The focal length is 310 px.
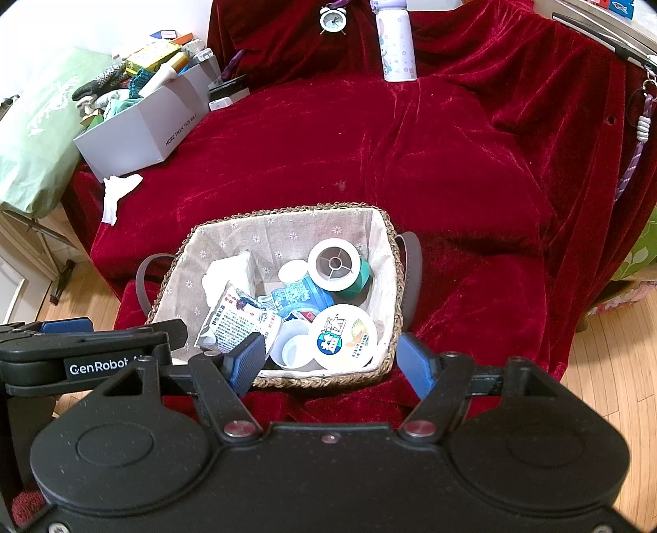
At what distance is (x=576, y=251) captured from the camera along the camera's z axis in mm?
232

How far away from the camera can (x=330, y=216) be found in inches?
12.54

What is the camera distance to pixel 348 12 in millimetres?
441

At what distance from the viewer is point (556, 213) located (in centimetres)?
28.2

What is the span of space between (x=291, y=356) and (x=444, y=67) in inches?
22.70

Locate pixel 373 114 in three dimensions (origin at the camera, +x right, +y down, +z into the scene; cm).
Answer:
(6.4, -24.3, 42.7)

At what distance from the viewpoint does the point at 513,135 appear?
13.39 inches

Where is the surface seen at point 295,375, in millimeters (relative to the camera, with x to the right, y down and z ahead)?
(-27, 78, 215)

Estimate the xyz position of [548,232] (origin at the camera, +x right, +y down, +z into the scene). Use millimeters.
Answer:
(248, -44, 283)

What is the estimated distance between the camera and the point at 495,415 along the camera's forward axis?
5.6cm

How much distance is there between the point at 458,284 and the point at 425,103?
29.9 centimetres

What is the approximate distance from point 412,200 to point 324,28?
441 mm

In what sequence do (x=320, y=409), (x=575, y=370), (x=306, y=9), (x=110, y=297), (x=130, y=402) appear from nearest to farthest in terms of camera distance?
1. (x=130, y=402)
2. (x=320, y=409)
3. (x=306, y=9)
4. (x=575, y=370)
5. (x=110, y=297)

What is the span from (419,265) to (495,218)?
13.3 cm

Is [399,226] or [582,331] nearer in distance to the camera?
[399,226]

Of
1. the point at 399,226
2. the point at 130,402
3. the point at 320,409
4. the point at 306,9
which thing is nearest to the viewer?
the point at 130,402

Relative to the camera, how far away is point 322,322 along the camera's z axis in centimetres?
23.4

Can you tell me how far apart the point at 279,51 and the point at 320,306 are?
0.537 m

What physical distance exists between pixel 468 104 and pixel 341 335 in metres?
0.409

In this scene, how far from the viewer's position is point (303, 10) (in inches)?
17.04

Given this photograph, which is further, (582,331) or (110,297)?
(110,297)

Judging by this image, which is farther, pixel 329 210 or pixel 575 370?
pixel 575 370

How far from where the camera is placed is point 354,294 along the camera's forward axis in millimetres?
313
